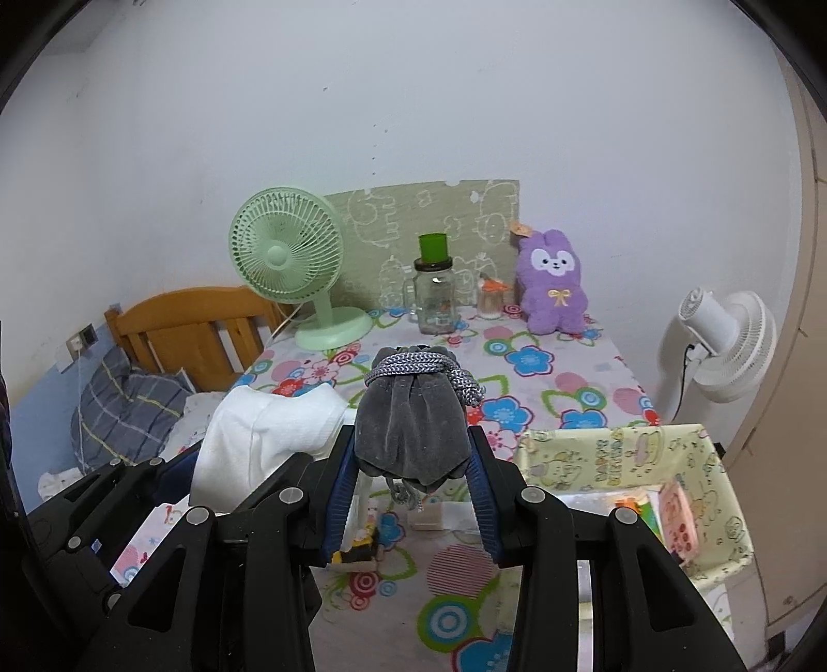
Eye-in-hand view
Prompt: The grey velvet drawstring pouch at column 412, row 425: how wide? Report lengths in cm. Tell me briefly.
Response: Looks like 3.8 cm.

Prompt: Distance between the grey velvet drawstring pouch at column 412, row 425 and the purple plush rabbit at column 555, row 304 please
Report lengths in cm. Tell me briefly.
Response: I'd say 52.3 cm.

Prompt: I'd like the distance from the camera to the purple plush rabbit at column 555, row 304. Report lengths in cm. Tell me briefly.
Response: Its depth is about 54.2 cm.

